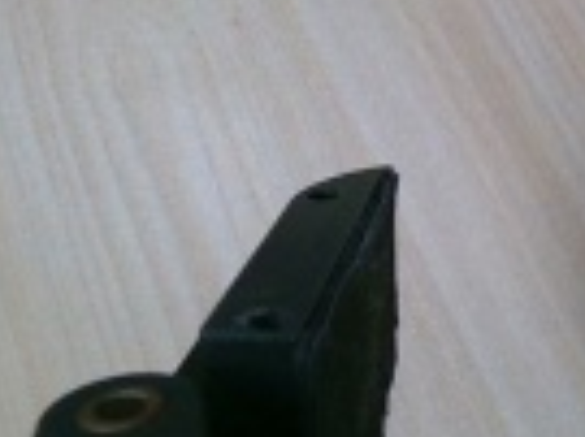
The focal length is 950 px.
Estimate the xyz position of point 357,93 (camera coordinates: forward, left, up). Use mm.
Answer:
(177, -12, 23)

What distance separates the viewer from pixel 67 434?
70 mm

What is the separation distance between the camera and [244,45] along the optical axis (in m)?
0.188

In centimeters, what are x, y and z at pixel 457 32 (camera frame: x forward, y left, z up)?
(17.1, -3.0, 3.4)

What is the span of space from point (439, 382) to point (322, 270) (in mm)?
85

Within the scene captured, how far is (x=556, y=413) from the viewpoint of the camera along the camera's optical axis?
0.151m

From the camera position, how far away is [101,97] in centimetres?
19.9

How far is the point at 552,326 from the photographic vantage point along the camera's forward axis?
154 millimetres

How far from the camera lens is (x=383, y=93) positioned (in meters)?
0.174

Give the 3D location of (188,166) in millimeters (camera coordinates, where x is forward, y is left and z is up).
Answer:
(188, 18, 10)

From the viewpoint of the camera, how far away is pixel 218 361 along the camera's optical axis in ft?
0.238

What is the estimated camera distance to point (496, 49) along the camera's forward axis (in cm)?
16.7

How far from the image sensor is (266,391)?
7.2 centimetres
